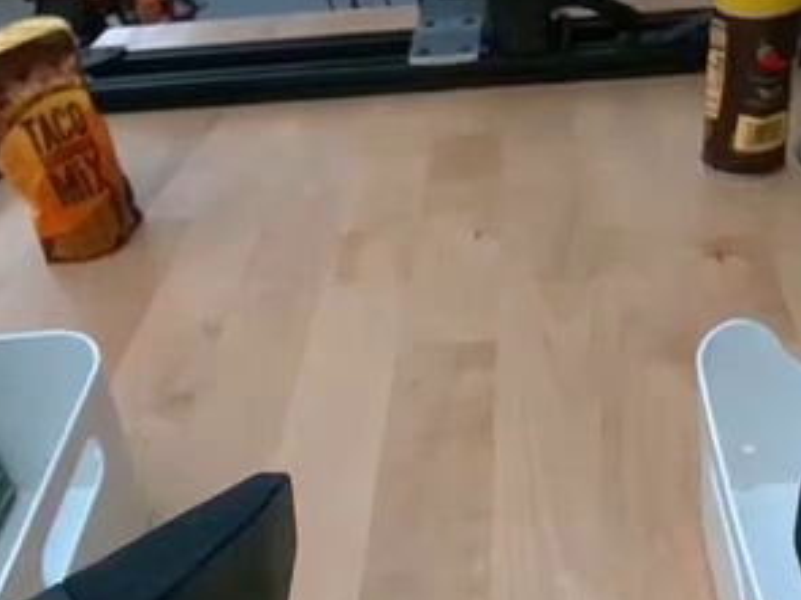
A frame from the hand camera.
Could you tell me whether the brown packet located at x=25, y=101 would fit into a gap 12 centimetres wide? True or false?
True
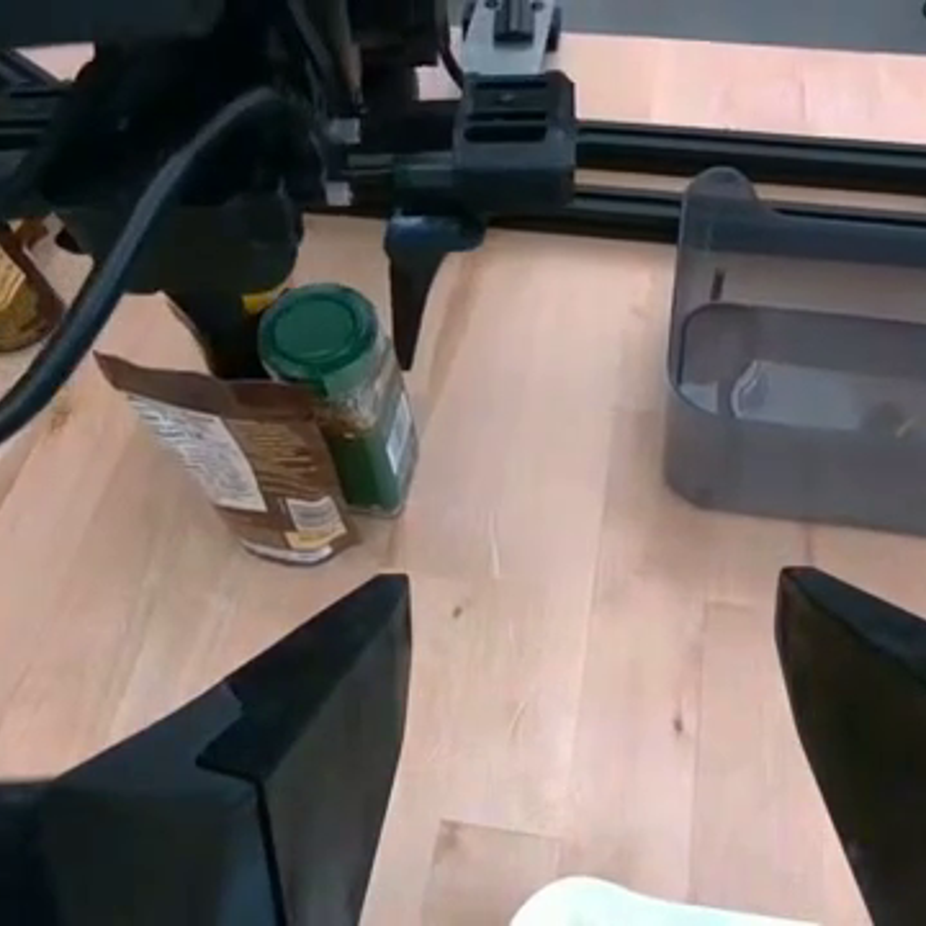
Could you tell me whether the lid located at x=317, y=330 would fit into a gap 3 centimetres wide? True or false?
False
